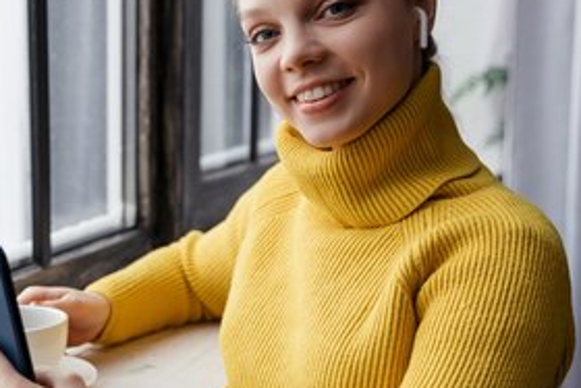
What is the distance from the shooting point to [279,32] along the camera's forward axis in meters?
1.01

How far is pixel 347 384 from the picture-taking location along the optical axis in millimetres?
947

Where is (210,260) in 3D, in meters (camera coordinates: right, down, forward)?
(-0.09, 0.08, 1.29)

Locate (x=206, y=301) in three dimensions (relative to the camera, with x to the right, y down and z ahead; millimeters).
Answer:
(-99, 127, 1332)

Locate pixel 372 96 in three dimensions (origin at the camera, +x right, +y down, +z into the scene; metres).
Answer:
(0.07, -0.08, 0.99)

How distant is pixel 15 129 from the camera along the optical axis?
52.1 inches

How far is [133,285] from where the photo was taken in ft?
4.11

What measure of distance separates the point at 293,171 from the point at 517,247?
239 mm

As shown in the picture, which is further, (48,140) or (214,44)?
(214,44)

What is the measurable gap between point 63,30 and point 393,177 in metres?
0.61

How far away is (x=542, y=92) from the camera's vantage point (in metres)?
1.70

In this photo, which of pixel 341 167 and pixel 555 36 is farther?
pixel 555 36

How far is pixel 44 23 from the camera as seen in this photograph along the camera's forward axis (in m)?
1.31

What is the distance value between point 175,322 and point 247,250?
0.73 feet

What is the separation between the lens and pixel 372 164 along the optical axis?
990mm

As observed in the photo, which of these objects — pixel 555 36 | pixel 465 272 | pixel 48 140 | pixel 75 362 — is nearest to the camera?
pixel 465 272

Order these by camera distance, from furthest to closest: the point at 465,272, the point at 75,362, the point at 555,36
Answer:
1. the point at 555,36
2. the point at 75,362
3. the point at 465,272

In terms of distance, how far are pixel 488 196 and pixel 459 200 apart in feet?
0.08

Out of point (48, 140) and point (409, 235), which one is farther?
point (48, 140)

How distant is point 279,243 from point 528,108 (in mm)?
704

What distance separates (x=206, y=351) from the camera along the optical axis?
4.07ft

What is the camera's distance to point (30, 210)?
1331mm
